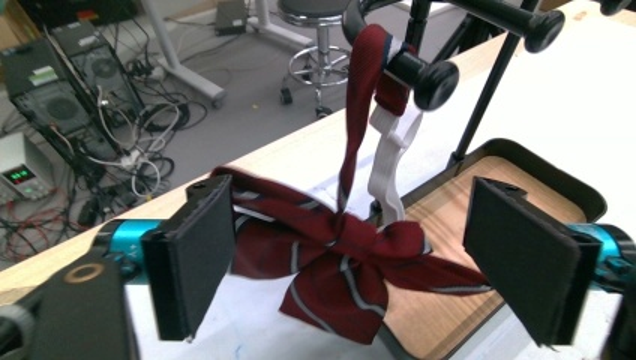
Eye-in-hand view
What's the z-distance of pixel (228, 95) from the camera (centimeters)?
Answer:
The camera is 154.5 cm from pixel (228, 95).
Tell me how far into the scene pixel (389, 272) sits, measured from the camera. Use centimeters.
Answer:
Pixel (389, 272) sits about 14.7 cm away.
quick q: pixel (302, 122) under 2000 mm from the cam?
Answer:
yes
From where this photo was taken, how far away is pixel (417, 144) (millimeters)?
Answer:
It's 333 mm away.
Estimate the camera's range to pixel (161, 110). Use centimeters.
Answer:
146.5 cm from the camera.
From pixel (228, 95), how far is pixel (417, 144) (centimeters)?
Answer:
Best guess: 137.1 cm.
